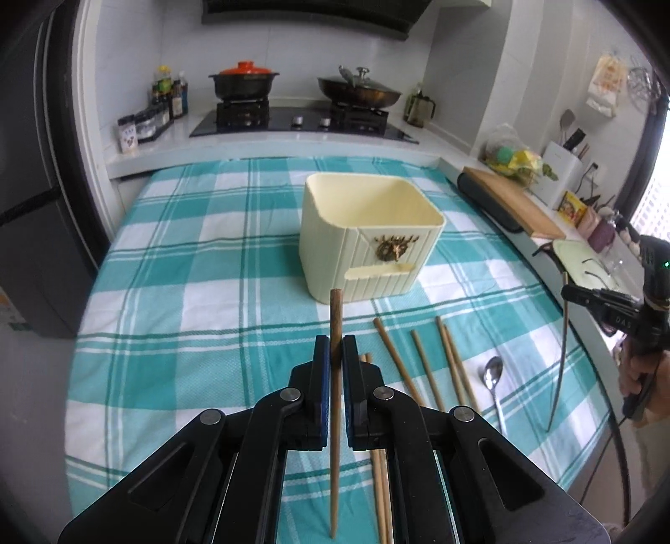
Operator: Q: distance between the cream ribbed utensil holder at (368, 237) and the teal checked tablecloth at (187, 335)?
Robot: 0.236 meters
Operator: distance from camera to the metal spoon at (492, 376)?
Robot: 0.277 meters
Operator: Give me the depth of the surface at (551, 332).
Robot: 0.352 meters
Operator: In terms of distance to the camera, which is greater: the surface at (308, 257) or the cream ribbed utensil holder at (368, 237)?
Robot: the surface at (308, 257)
